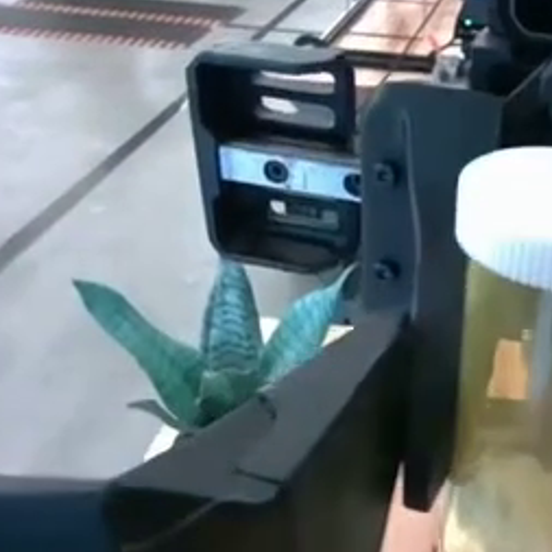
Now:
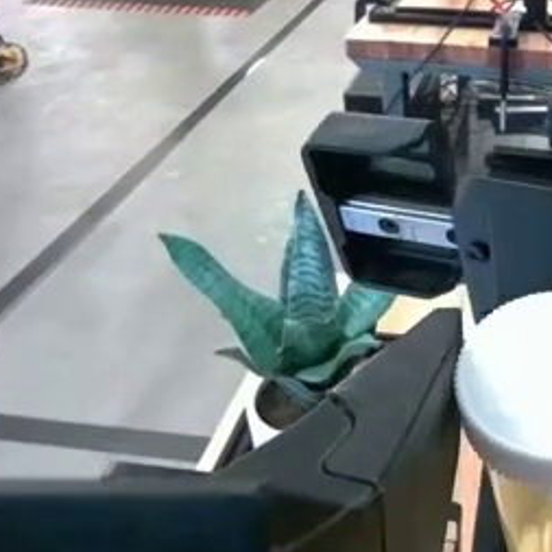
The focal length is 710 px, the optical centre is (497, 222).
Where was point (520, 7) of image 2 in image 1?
[459, 53]
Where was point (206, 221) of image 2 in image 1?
[130, 258]
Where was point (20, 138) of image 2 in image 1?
out of view
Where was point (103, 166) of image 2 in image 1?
[22, 199]
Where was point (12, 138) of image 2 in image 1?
out of view
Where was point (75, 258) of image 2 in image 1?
out of view
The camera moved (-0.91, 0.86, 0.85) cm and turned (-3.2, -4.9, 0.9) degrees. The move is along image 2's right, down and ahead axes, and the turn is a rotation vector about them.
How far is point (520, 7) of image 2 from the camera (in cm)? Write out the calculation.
In image 1: (459, 53)
Lens distortion: small
Corrected for the turn = (459, 53) rotated by (3.2, 4.9, -0.9) degrees = (517, 11)
Shift in y = 11 − 7 = 4 px, too small to triangulate
Depth ≈ 168.0 cm
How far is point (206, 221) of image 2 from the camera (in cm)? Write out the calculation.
In image 1: (130, 258)
Lens distortion: small
Corrected for the turn = (130, 258) rotated by (3.2, 4.9, -0.9) degrees = (205, 223)
Shift in y = 223 − 221 = 2 px, too small to triangulate
Depth ≈ 248.1 cm
